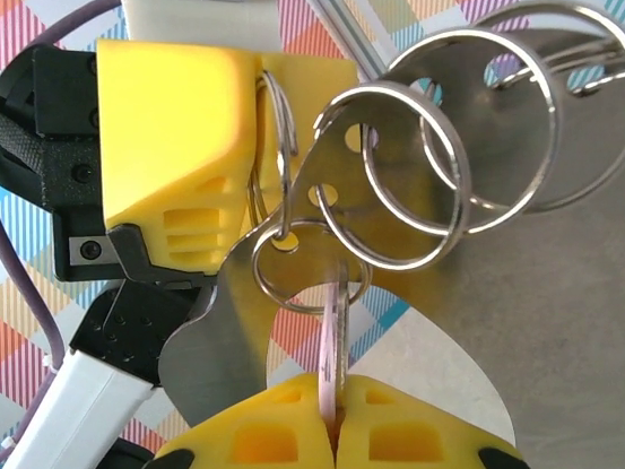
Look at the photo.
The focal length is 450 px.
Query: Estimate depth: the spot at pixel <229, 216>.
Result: Somewhere near 3 inches.
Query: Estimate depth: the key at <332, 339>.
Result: Somewhere near 3 inches.
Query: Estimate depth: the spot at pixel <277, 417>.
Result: Somewhere near 3 inches.
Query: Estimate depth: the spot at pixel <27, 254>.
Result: Somewhere near 26 inches.
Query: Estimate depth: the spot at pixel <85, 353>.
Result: Somewhere near 10 inches.
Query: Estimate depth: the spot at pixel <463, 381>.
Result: Somewhere near 26 inches.
